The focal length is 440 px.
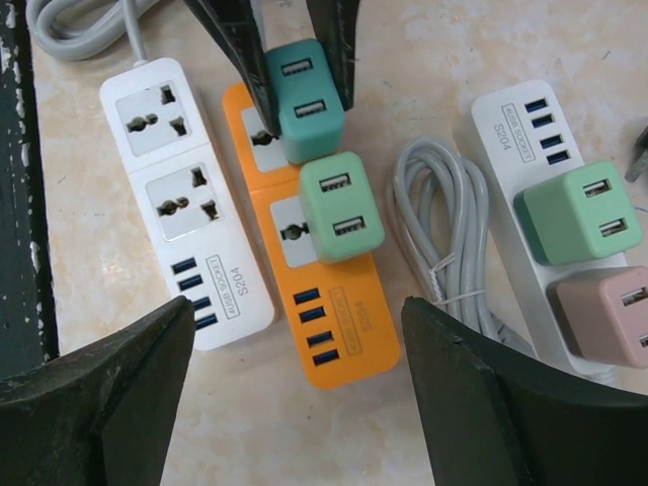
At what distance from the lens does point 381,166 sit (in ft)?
0.877

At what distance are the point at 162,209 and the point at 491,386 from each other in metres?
0.196

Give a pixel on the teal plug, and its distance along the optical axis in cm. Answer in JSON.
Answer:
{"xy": [308, 96], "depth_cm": 17.2}

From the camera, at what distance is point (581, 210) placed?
0.187m

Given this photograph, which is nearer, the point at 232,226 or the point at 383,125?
the point at 232,226

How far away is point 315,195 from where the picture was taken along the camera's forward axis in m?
0.170

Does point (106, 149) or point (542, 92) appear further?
point (106, 149)

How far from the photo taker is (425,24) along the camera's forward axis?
27.9cm

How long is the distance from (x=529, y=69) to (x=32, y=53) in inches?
12.37

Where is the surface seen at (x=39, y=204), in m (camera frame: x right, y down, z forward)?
(-0.173, -0.024, 0.260)

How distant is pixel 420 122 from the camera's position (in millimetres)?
271

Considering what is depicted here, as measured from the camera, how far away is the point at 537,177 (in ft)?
0.775

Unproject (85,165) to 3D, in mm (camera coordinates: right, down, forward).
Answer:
(-147, -48, 264)

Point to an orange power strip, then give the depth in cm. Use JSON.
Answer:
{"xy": [342, 324], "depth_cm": 20.5}

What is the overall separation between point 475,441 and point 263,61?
13.5 cm

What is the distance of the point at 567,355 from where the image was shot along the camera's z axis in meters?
0.225

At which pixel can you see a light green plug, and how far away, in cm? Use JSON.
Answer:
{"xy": [340, 208], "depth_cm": 17.0}

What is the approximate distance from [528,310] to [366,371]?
0.109 meters

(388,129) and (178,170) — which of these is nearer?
(178,170)

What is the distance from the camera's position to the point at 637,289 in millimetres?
185
